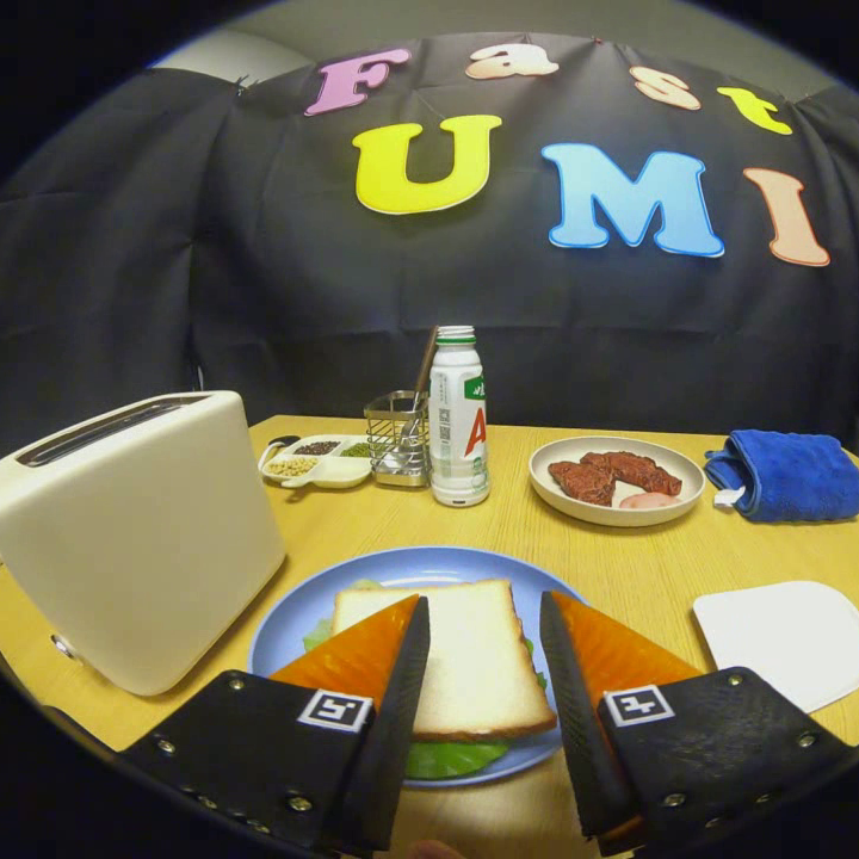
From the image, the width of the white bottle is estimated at 5.7 cm.
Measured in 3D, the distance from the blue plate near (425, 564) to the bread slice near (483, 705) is 19.0 cm.
